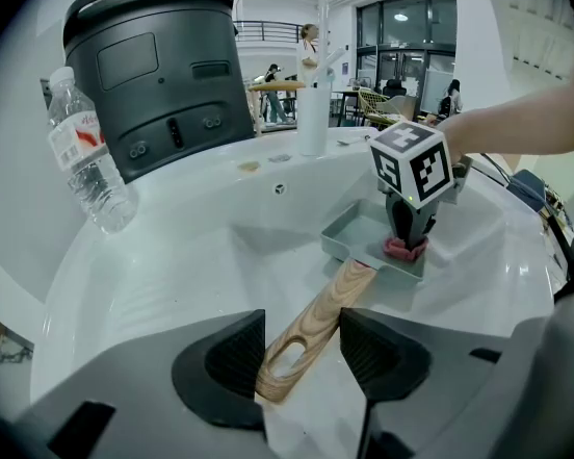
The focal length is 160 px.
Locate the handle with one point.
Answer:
[315,322]

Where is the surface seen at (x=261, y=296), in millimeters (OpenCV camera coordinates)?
(-31, 77, 174)

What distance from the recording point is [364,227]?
0.314 metres

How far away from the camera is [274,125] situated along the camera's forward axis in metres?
0.998

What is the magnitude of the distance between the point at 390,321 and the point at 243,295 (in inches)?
4.86

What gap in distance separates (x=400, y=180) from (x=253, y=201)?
204 mm

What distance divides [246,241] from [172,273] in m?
0.123

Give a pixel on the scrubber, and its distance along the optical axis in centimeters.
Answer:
(405, 248), 22.5 centimeters

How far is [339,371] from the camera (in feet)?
0.462

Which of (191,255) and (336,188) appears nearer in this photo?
(191,255)

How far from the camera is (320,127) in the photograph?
23.9 cm

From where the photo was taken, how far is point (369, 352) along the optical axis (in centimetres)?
5.8

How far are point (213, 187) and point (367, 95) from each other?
2350mm

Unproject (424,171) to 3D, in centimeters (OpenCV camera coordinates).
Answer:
(13.8, -6.1, 11.9)

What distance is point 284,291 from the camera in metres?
0.229

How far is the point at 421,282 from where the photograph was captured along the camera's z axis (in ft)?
0.699

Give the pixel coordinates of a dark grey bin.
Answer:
(154, 73)

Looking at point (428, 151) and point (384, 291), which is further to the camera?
point (384, 291)

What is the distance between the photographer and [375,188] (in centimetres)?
34.4

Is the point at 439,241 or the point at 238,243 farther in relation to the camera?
the point at 439,241
